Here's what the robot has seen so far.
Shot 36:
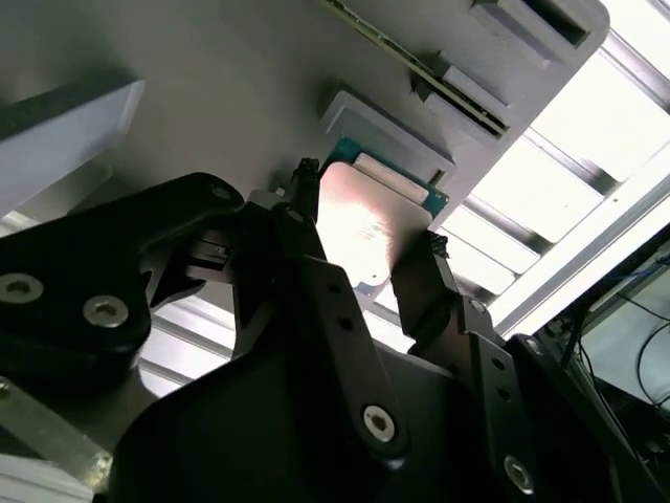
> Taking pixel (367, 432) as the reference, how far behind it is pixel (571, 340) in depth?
approximately 92.4 cm
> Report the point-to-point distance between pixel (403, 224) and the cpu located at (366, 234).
approximately 1.3 cm
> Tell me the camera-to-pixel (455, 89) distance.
approximately 14.4 cm
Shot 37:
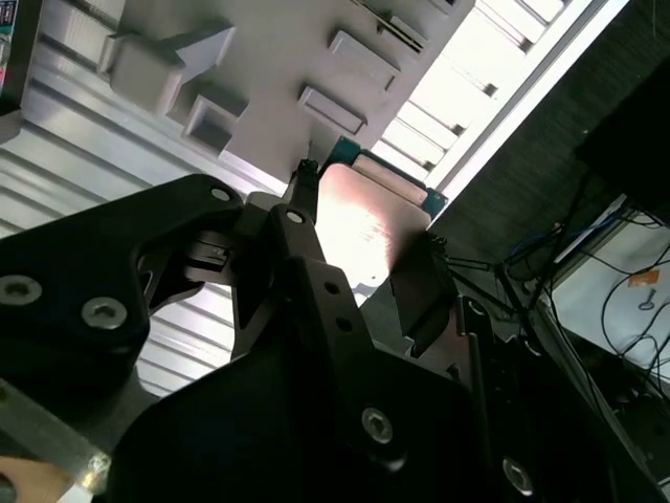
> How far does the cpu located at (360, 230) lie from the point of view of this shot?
approximately 14.7 cm
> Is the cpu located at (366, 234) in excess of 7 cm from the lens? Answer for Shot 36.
yes
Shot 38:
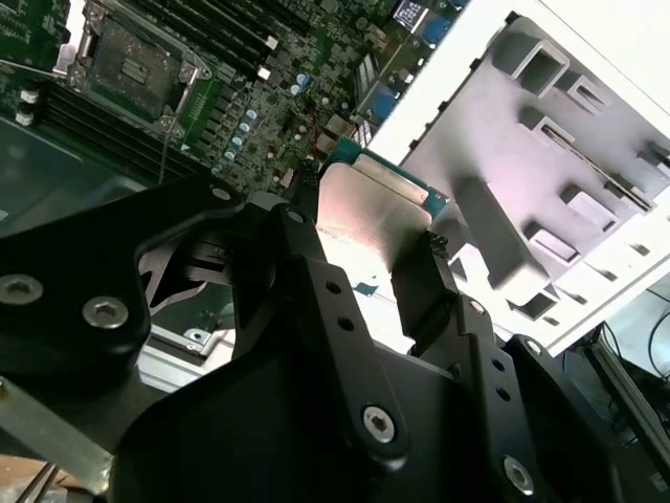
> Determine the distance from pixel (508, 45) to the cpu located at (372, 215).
approximately 25.6 cm
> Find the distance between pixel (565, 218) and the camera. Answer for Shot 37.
approximately 132.2 cm
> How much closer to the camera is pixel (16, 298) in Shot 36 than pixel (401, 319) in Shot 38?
8.0 cm
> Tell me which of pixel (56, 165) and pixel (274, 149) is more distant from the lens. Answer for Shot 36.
pixel (274, 149)
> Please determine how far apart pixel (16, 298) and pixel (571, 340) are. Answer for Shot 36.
approximately 112.9 cm
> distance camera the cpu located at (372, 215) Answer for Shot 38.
approximately 14.4 cm
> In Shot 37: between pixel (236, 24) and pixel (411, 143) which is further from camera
pixel (411, 143)
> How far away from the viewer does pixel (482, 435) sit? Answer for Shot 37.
approximately 7.2 cm
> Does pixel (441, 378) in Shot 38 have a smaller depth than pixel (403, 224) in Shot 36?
yes
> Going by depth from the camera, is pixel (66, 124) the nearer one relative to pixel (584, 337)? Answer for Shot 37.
yes
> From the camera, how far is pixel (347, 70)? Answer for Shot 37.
approximately 32.6 cm
